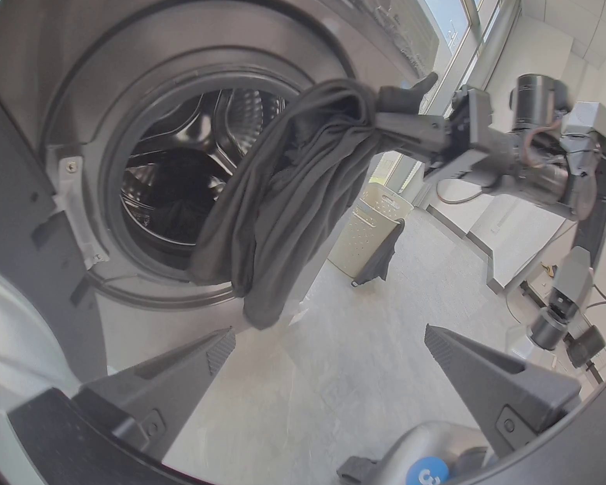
Q: How much distance lies between the surface at [253, 316] and the surface at [333, 73], point to point?
[A] 8 in [B] 12 in [C] 6 in
A: [B] 12 in
Q: Give the depth of the surface at [353, 371] relative to the camera.
[A] 40 in [B] 22 in
A: [B] 22 in
Q: closest to cam between the surface at [424, 208] and the surface at [387, 195]?
[A] the surface at [387, 195] [B] the surface at [424, 208]
A: [A] the surface at [387, 195]
Q: Is it the surface at [253, 316] or the surface at [220, 68] that's farther from the camera?
[A] the surface at [220, 68] [B] the surface at [253, 316]
A: [B] the surface at [253, 316]
Q: distance camera the surface at [333, 73]
[A] 8 in [B] 4 in [C] 25 in [D] 14 in
A: [A] 8 in
Q: Depth of the surface at [195, 298] from the viewer?
[A] 13 in [B] 8 in [C] 5 in
A: [A] 13 in
Q: how far is the surface at [220, 68] from the surface at [424, 208] in real life
[A] 61 in [B] 94 in
A: [B] 94 in
Q: Straight-line distance, the surface at [195, 298] to the surface at [387, 195]?
[A] 37 in [B] 78 in [C] 342 in [D] 163 in
A: [A] 37 in
